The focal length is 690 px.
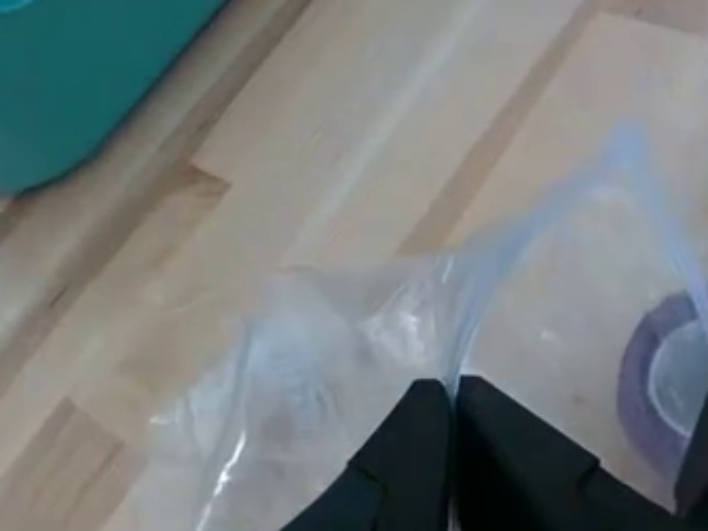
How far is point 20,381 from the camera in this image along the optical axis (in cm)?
24.7

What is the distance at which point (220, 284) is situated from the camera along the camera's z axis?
251mm

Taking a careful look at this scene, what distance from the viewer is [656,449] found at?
0.626 feet

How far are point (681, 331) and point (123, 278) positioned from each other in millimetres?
196

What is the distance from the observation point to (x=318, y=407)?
0.720ft

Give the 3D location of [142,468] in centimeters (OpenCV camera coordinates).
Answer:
(-6.9, 6.6, 22.1)

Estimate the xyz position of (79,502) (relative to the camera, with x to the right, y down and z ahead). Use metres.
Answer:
(-0.089, 0.077, 0.220)

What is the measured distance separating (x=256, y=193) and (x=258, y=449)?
102 mm

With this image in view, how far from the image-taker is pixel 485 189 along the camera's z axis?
24.9 centimetres

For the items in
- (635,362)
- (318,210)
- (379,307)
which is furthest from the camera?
(318,210)

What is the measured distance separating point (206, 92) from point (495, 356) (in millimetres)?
173

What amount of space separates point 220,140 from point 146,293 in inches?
2.84

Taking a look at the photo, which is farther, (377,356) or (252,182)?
(252,182)

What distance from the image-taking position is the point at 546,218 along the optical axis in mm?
238

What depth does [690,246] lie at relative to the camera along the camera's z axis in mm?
222

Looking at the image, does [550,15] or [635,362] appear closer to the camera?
[635,362]

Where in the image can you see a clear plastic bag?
(318, 364)

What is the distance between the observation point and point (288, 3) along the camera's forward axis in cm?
31.9
